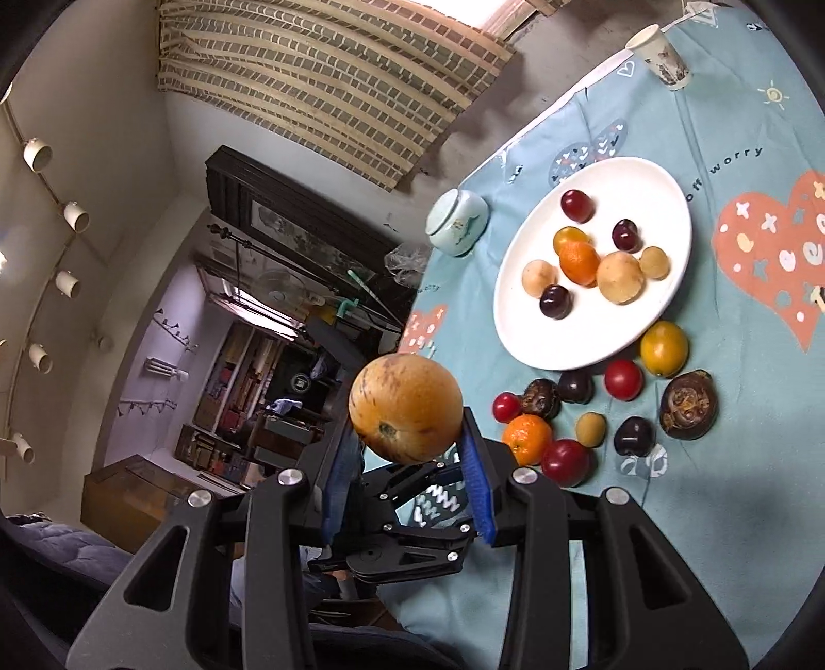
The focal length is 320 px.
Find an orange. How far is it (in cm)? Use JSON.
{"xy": [580, 261], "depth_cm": 25.8}
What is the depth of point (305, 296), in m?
2.471
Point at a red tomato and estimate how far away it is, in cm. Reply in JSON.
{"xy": [623, 375], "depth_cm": 19.3}
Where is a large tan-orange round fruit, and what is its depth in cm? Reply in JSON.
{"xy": [405, 399], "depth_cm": 9.9}
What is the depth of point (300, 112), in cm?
104.7
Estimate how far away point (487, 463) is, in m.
0.083
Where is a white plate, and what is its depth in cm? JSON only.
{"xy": [634, 189], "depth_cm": 24.2}
